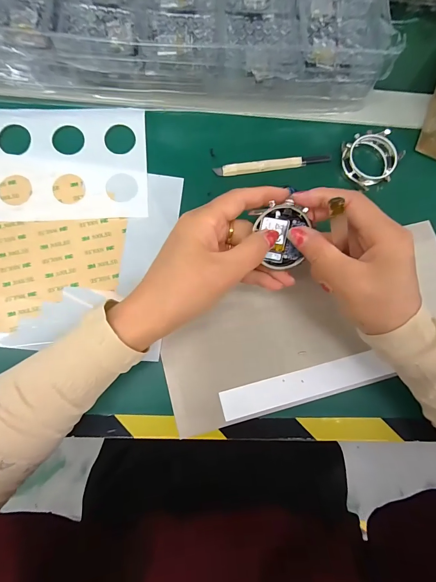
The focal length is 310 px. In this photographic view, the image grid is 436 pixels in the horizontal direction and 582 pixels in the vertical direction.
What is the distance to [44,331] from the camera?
0.863 feet

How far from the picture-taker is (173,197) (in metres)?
0.291

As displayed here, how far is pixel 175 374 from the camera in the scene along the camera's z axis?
0.874 ft

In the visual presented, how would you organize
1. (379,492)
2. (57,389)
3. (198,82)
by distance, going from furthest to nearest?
(379,492), (198,82), (57,389)

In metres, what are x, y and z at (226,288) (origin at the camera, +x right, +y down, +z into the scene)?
(0.005, -0.002, 0.204)

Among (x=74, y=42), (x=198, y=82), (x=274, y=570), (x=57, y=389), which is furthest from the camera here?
(x=198, y=82)

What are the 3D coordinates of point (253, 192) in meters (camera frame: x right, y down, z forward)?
(0.024, -0.067, 0.216)

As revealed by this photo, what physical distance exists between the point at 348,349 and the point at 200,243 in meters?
0.163

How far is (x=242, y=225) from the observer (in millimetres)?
226

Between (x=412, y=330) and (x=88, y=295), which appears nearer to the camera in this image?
(x=412, y=330)

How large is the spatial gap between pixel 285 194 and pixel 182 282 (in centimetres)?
9.8

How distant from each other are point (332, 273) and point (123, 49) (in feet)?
0.857

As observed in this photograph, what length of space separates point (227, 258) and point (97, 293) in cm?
13.2

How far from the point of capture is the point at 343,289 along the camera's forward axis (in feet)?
0.679

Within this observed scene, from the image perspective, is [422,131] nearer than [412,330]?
No

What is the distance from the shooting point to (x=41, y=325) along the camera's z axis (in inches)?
10.38

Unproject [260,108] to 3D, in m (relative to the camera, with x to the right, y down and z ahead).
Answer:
(0.044, -0.189, 0.326)

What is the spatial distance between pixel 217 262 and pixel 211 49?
21.5cm

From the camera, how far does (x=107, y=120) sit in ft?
0.968

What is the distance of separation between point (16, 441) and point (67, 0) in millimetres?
360

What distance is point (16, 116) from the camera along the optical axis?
0.951ft

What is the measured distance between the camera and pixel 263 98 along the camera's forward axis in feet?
1.045
